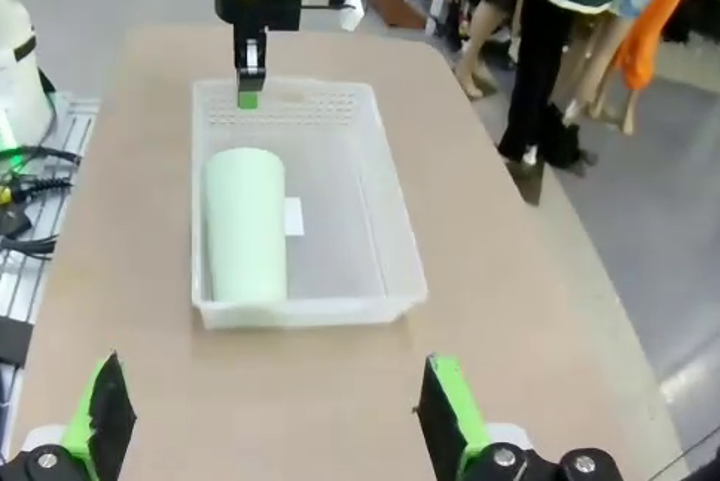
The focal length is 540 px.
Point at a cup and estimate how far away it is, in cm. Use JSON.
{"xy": [246, 222], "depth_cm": 48.9}
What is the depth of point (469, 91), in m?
2.524
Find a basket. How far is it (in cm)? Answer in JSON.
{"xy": [390, 230], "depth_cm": 55.9}
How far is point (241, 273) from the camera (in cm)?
46.8
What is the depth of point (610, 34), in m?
1.862
